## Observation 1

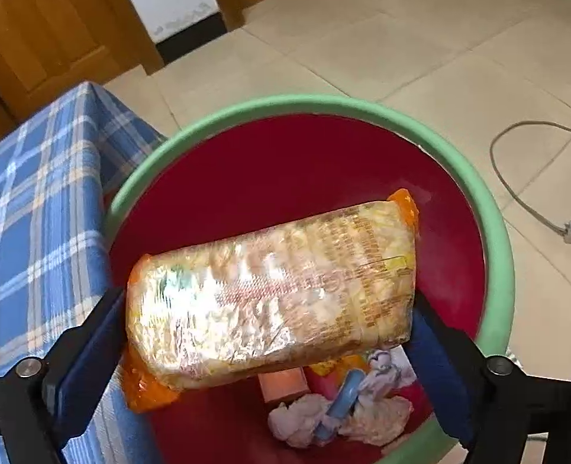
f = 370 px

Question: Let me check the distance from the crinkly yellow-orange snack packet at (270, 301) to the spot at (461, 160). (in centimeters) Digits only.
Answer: 12.3

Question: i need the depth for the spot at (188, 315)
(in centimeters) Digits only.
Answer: 9.7

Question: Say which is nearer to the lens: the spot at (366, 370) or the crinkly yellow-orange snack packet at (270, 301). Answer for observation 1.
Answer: crinkly yellow-orange snack packet at (270, 301)

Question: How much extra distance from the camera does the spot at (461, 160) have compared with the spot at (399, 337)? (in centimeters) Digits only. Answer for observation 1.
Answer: 6.7

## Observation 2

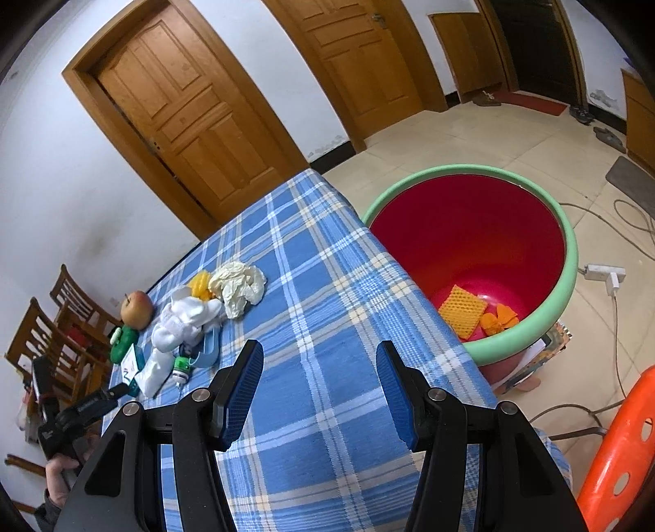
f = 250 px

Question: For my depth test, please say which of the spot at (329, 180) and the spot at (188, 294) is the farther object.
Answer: spot at (329, 180)

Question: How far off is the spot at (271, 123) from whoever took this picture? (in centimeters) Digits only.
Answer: 140.1

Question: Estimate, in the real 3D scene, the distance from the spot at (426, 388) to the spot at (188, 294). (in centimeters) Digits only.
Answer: 24.2

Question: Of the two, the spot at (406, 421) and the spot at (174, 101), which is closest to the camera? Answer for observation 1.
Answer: spot at (406, 421)

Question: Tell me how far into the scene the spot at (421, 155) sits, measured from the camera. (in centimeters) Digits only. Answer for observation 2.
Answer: 132.0

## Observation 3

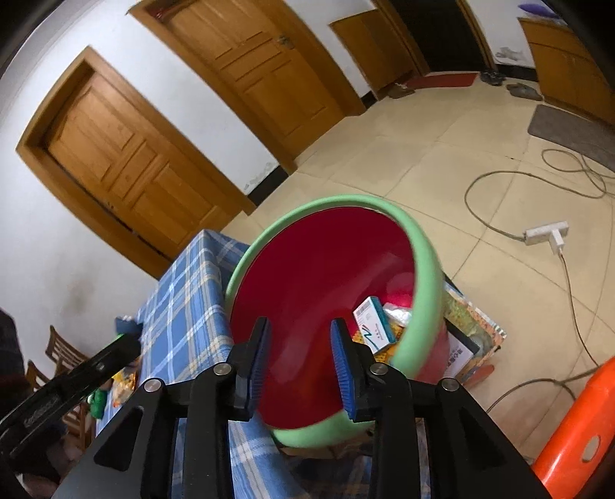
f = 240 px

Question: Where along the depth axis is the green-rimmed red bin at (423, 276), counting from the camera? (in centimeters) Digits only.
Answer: 13.0

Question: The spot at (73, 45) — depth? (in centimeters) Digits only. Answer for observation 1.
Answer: 143.2

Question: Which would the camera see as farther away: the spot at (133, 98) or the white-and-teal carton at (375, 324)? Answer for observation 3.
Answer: spot at (133, 98)

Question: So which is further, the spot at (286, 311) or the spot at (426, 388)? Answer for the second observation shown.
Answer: spot at (286, 311)

